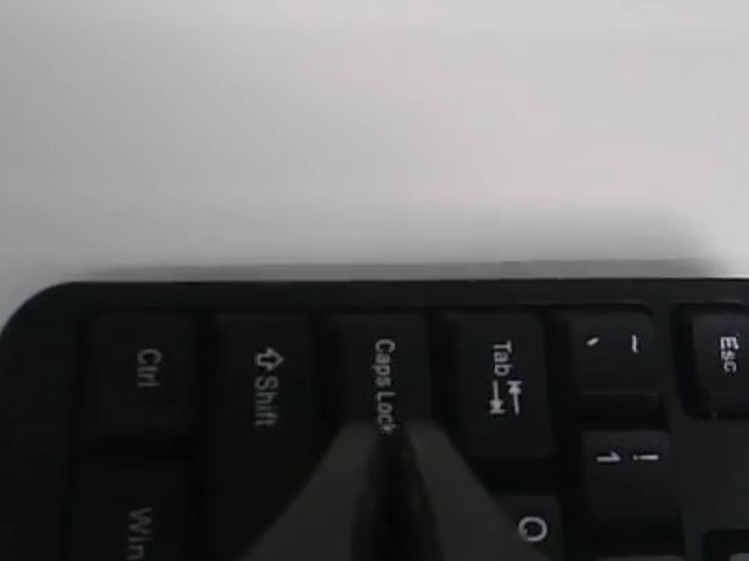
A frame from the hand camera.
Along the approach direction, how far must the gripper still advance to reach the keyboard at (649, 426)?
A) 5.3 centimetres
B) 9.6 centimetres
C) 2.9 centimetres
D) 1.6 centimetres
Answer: C
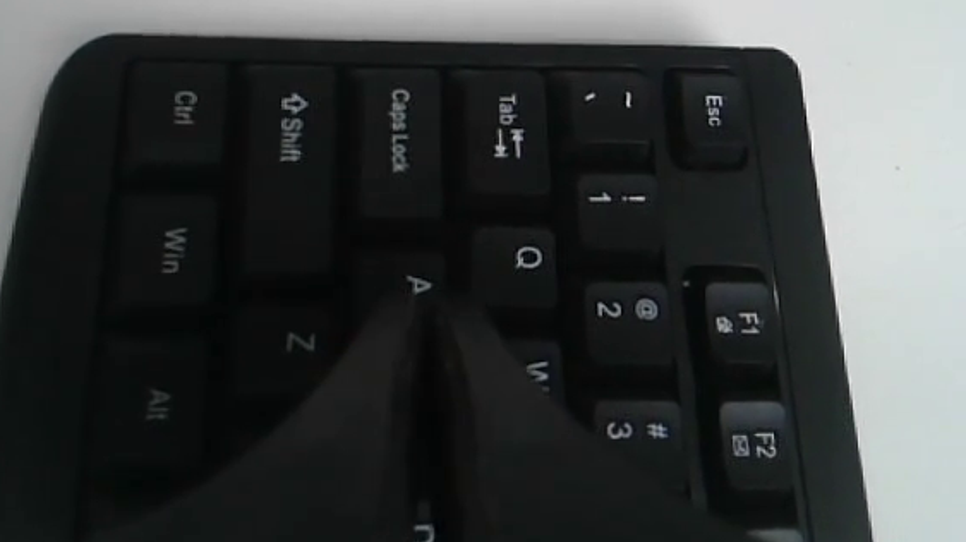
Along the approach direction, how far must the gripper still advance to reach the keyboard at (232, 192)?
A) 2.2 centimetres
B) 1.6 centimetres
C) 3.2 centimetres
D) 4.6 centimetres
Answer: C
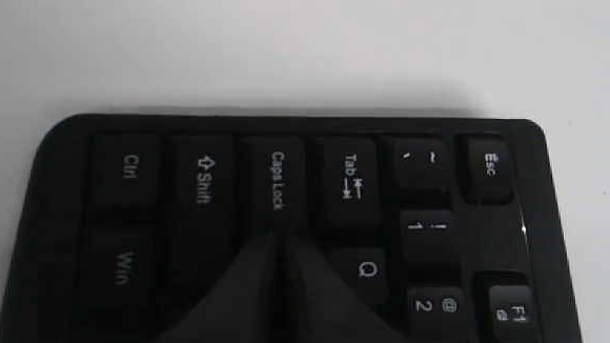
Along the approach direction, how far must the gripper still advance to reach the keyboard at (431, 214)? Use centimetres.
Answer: 1.8 centimetres.
